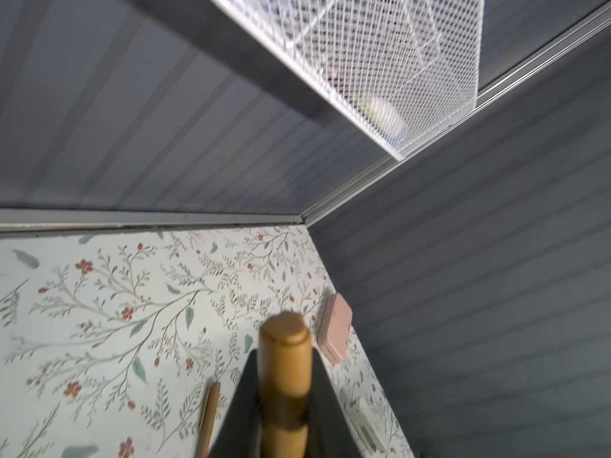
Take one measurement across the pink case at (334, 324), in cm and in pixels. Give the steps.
Real size ≈ 15.7 cm
Edge pixels: (329, 360), (340, 294)
Size in pixels = sqrt((340 - 329)^2 + (360 - 294)^2) = 67 px
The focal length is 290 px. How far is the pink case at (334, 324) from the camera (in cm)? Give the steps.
Distance = focal length * real size / size in pixels = 290 * 15.7 / 67 = 68.0 cm
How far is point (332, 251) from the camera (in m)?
0.89
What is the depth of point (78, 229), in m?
0.39
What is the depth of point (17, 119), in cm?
26.7
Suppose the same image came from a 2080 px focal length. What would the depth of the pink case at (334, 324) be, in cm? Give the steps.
Distance = focal length * real size / size in pixels = 2080 * 15.7 / 67 = 487.4 cm
